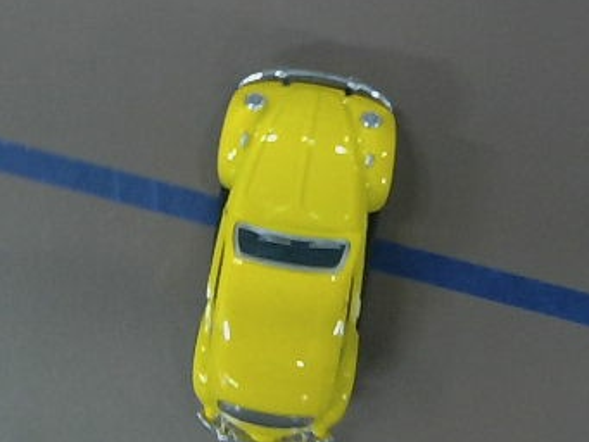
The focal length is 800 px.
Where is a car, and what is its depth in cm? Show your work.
Position in the image: (308, 144)
Endpoints: (214, 247), (362, 271)
Apparent size = √((362 - 214)² + (271 - 247)²) = 150 px
Real size ≈ 4.0 cm
Distance from the camera = focal length · real size / apparent size = 800 · 4.0 / 150 = 21.3 cm
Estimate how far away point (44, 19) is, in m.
0.23
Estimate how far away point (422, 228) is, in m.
0.24
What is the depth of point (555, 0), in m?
0.22
